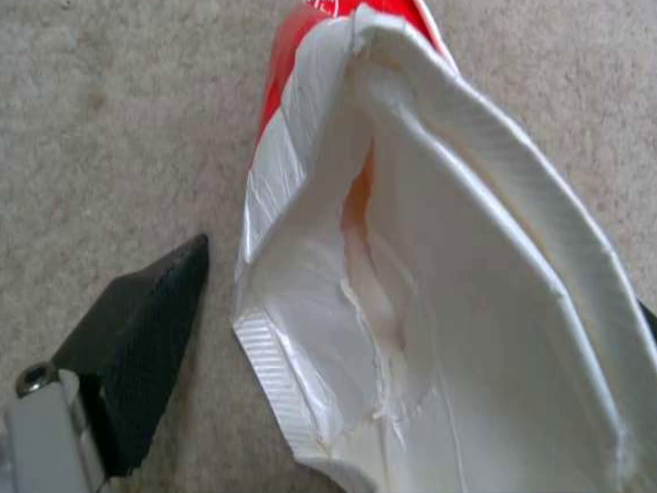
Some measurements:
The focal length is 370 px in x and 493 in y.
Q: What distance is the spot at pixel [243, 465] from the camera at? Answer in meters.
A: 0.119
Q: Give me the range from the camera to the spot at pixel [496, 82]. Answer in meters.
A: 0.174
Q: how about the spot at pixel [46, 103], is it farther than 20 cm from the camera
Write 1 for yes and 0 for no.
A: 0
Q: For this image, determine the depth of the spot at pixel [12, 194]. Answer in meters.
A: 0.113
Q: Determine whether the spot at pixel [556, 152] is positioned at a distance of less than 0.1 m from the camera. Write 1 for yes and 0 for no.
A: 0
